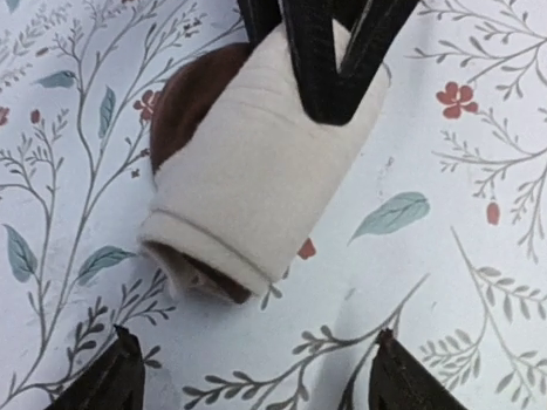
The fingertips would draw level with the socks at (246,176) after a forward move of 2.7 cm.
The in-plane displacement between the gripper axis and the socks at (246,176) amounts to 0.2 cm to the left and 3.9 cm up.
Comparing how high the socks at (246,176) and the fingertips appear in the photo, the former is higher.
